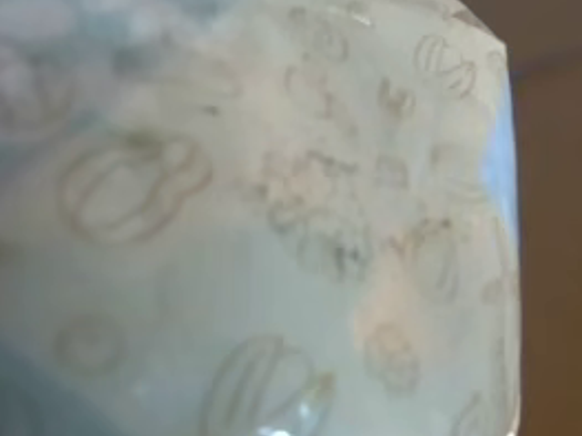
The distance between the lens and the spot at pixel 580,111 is 21.0 cm.
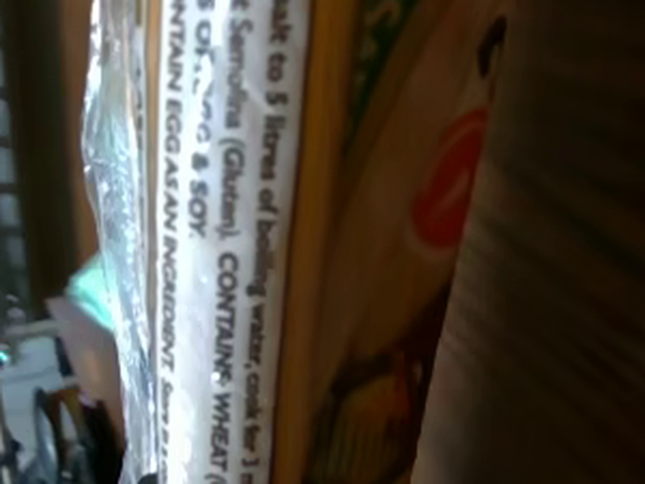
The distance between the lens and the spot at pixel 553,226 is 13.8 cm.
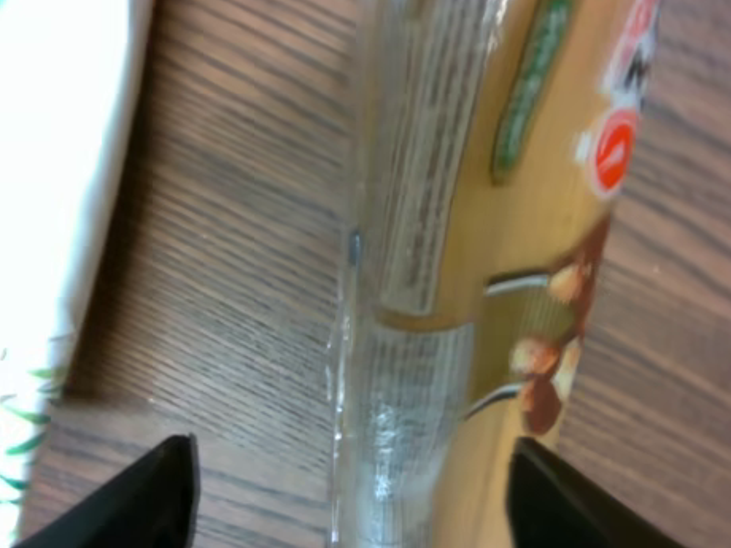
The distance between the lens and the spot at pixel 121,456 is 18.7 cm.
